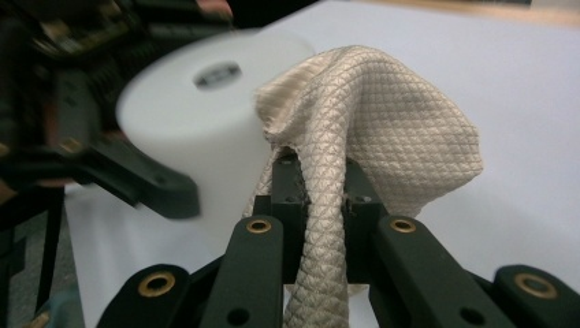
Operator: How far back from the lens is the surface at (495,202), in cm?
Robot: 18.8 centimeters
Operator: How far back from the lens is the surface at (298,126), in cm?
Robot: 9.2 centimeters
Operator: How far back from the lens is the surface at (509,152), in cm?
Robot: 21.3 centimeters
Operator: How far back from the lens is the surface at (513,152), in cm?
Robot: 21.3 centimeters
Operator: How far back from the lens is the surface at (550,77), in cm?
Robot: 26.2 centimeters
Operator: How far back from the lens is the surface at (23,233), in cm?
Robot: 121.9 centimeters
